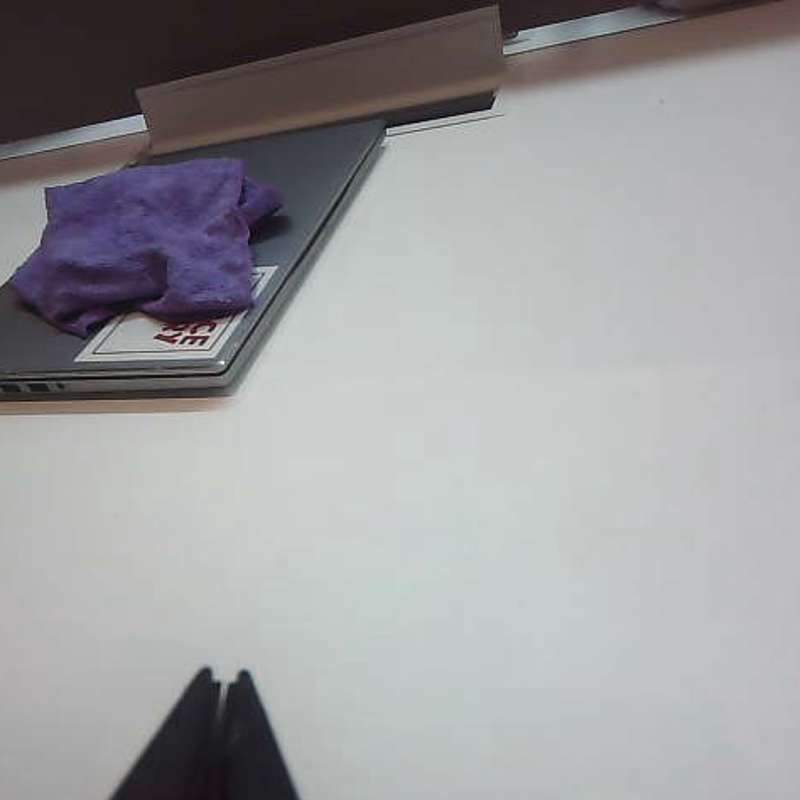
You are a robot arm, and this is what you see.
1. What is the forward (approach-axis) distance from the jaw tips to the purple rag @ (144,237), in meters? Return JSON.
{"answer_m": 0.390}
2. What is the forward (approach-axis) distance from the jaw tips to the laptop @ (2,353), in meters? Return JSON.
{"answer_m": 0.339}
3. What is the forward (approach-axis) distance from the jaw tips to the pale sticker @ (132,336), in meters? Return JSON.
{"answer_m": 0.317}
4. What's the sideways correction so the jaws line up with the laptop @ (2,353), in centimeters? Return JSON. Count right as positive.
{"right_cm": -17.4}
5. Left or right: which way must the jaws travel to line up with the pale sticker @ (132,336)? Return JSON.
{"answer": "left"}
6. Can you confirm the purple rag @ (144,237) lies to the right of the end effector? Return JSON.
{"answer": false}
